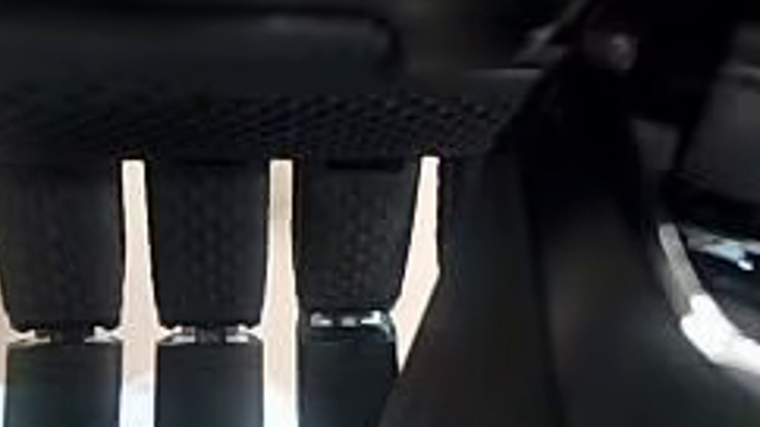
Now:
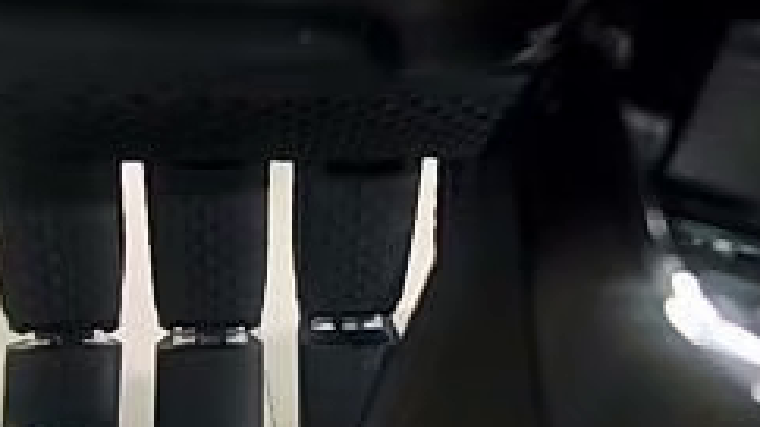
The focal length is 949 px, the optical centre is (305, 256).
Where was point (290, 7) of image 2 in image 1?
on the gripper
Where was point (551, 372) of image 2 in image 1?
on the gripper
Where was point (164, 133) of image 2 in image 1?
on the gripper
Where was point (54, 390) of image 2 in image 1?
on the gripper
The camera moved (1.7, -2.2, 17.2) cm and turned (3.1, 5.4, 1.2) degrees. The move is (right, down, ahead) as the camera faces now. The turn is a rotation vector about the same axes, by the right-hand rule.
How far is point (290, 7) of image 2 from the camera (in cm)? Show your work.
In image 1: it moves with the camera, so can't triangulate
Depth ≈ 6.5 cm
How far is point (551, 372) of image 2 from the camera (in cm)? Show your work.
In image 1: it moves with the camera, so can't triangulate
Depth ≈ 6.0 cm
